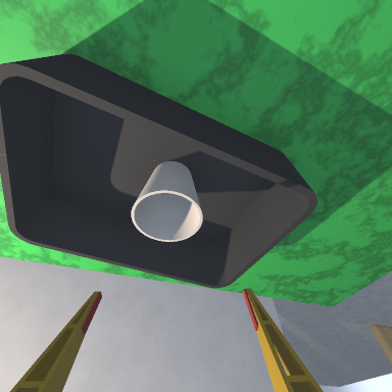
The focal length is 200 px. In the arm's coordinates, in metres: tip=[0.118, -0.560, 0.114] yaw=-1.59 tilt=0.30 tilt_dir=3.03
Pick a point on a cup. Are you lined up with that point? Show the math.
Cup: pixel (167, 207)
Where the gripper would land: (180, 174)
Offset right in the image ≈ -0.017 m
Offset up in the image ≈ -0.036 m
Image right, in the arm's axes = (cos(yaw), sin(yaw)) = (cos(-1.59), sin(-1.59)) = (-0.019, -1.000)
Image up, in the arm's axes = (-sin(yaw), cos(yaw)) = (1.000, -0.019)
Move = offset right × image right + offset up × image up = -0.017 × (-0.019, -1.000) + (-0.036) × (1.000, -0.019) = (-0.036, 0.018) m
New position = tip + move = (0.118, -0.560) + (-0.036, 0.018) = (0.082, -0.542) m
Length of the move = √((-0.036)² + 0.018²) = 0.040 m
Lined up (within 0.02 m)? 0.040 ≥ 0.02, so no
